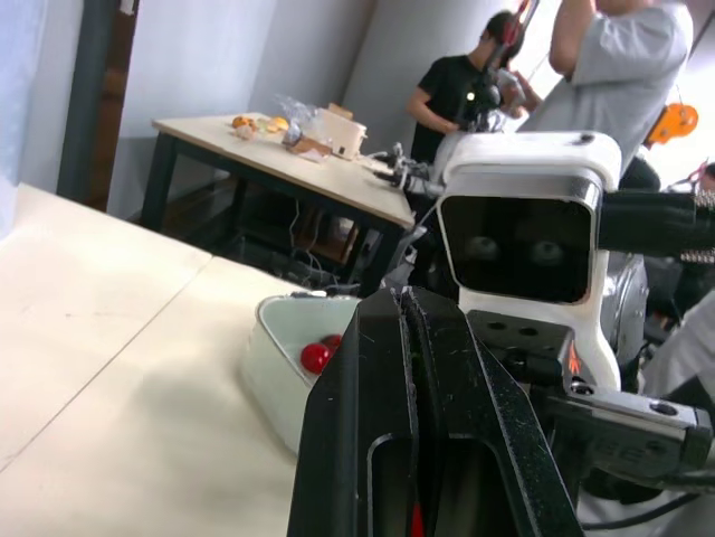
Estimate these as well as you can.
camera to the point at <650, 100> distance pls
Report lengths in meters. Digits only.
1.027
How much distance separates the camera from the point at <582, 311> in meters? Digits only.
0.136
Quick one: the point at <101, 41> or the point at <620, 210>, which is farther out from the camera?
point at <101, 41>
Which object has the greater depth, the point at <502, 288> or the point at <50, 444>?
point at <50, 444>
